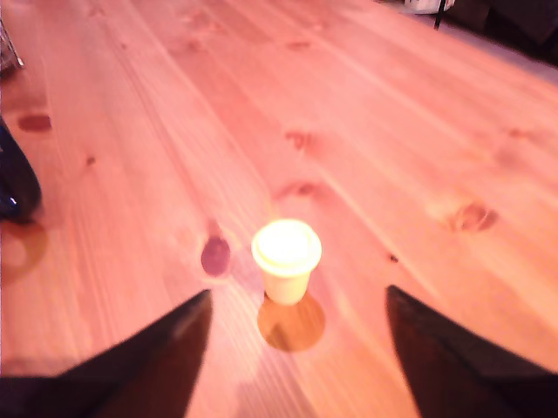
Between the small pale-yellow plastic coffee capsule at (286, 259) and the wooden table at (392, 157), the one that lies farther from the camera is the wooden table.
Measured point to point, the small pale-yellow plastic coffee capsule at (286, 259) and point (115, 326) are 4.1 inches apart.
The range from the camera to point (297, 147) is 13.7 inches.
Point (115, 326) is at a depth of 8.6 inches.
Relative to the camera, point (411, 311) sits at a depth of 4.2 inches.
